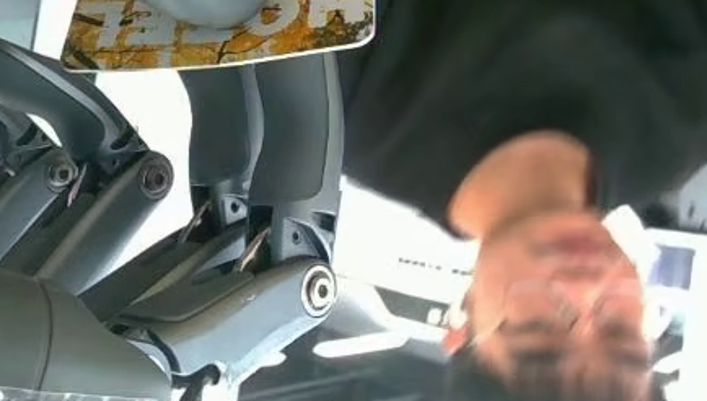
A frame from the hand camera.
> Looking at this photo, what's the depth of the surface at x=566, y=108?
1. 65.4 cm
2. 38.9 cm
1
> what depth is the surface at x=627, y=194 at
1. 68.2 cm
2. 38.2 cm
1
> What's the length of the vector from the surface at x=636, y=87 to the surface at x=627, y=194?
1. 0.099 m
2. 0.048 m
1
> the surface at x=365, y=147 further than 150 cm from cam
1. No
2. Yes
1
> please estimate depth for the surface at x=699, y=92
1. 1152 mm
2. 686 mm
2
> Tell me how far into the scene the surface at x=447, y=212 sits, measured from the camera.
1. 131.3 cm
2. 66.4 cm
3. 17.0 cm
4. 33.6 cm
2
